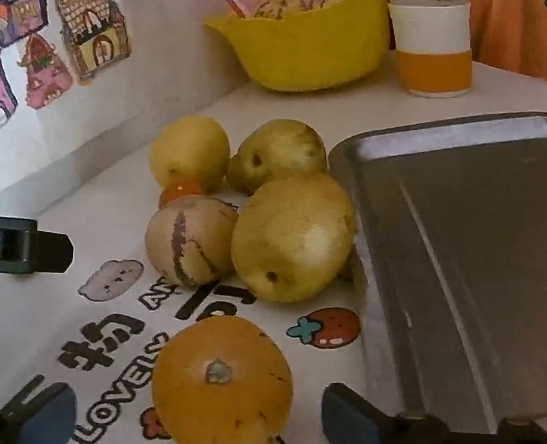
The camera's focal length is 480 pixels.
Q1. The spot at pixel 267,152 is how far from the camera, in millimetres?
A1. 268 mm

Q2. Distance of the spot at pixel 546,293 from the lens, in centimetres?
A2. 19.5 cm

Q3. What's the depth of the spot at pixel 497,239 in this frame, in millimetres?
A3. 236 mm

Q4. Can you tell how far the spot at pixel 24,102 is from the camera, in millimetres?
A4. 314 mm

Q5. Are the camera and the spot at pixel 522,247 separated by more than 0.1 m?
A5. yes

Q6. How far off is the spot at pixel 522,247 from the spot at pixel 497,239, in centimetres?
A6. 1.5 cm

